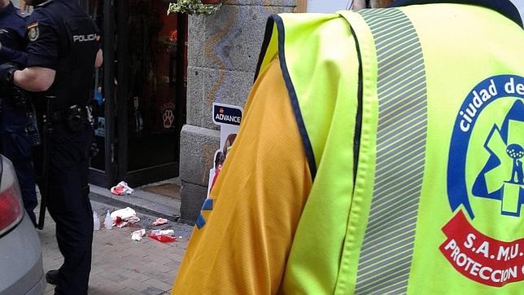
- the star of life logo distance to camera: 116.7 cm
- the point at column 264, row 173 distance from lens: 113.5 cm
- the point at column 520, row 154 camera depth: 118.2 cm
